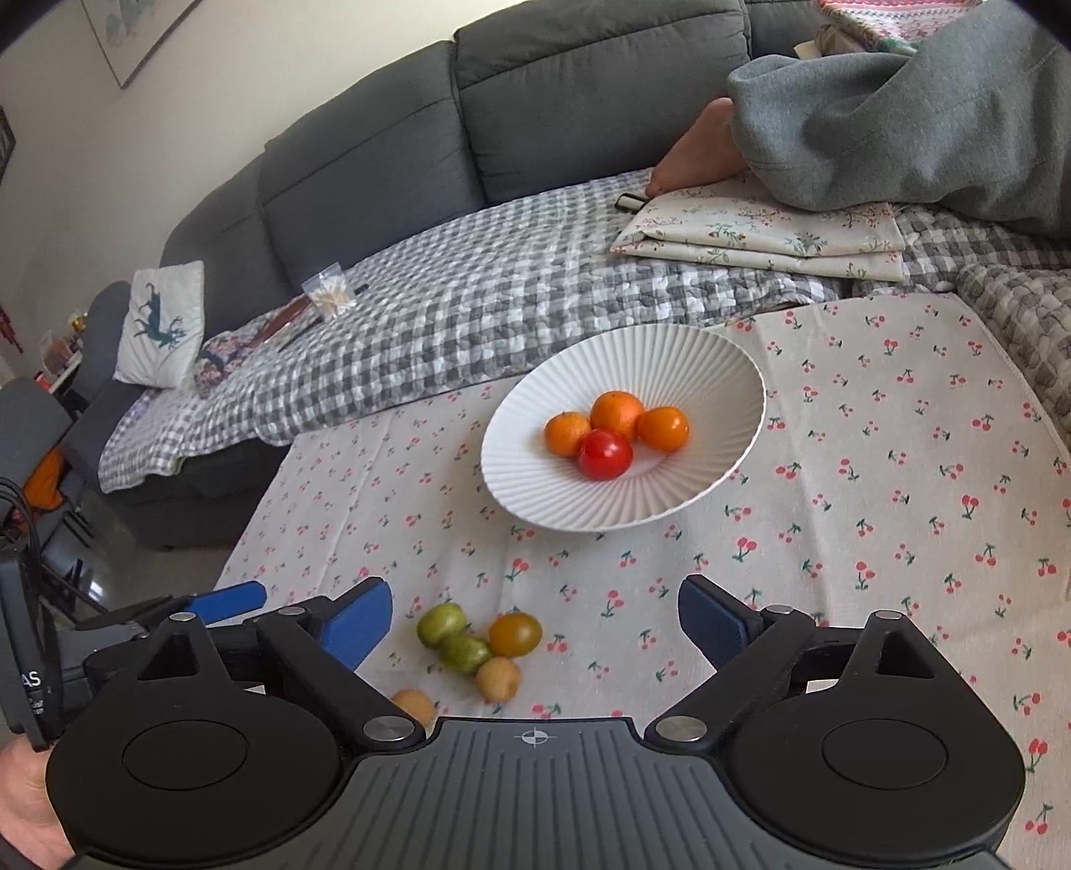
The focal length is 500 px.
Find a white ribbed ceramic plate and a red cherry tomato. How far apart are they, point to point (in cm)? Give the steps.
White ribbed ceramic plate: pixel (693, 369), depth ≈ 37.8 cm
Red cherry tomato: pixel (604, 457), depth ≈ 34.4 cm
Gap across the image ≈ 10.4 cm
Depth gap = 37.8 − 34.4 = 3.4 cm
Straight-line distance = √(gap across the image² + depth gap²) = √(10.4² + 3.4²) = 10.9 cm
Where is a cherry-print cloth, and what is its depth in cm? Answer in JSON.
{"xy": [905, 475], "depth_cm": 25.9}
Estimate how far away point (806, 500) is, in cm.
28.6
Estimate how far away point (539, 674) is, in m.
0.281
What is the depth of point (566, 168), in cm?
79.8
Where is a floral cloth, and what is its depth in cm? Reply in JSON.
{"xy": [730, 221], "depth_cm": 44.3}
